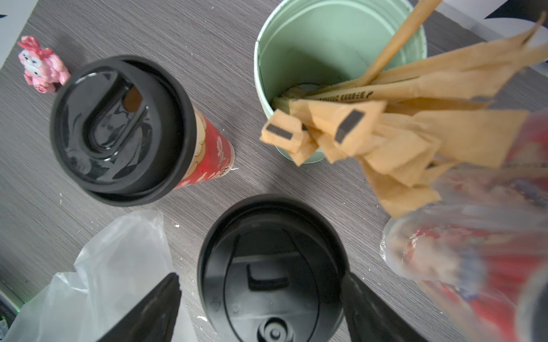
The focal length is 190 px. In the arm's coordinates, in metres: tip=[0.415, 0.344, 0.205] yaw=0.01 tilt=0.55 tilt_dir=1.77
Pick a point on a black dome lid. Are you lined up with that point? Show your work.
Black dome lid: pixel (271, 267)
Going straight down, the gripper lands at: (265, 279)
Error right in the picture ~ 0.003 m
Error up in the picture ~ 0.006 m
Picture right, in the arm's axes = (cos(yaw), sin(yaw)) = (cos(0.01), sin(0.01)) = (1.000, 0.010)
Picture up, in the arm's axes = (-sin(yaw), cos(yaw)) = (-0.010, 1.000)
Move = error right * picture right + error up * picture up = 0.003 * (1.000, 0.010) + 0.006 * (-0.010, 1.000) = (0.003, 0.006) m
New position = tip + move = (0.415, 0.344) + (0.003, 0.006) = (0.418, 0.350) m
Distance to move = sqrt(0.003**2 + 0.006**2) = 0.007 m
Lined up (within 0.02 m)? 0.007 < 0.02, so yes
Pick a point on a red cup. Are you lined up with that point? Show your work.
Red cup: pixel (207, 154)
Going straight down, the gripper lands at: (265, 279)
Error right in the picture ~ -0.053 m
Error up in the picture ~ 0.069 m
Picture right, in the arm's axes = (cos(yaw), sin(yaw)) = (cos(0.01), sin(0.01)) = (1.000, 0.010)
Picture up, in the arm's axes = (-sin(yaw), cos(yaw)) = (-0.010, 1.000)
Move = error right * picture right + error up * picture up = -0.053 * (1.000, 0.010) + 0.069 * (-0.010, 1.000) = (-0.054, 0.068) m
New position = tip + move = (0.415, 0.344) + (-0.054, 0.068) = (0.361, 0.412) m
Distance to move = sqrt((-0.054)**2 + 0.068**2) = 0.087 m
Lined up (within 0.02 m)? 0.087 >= 0.02, so no
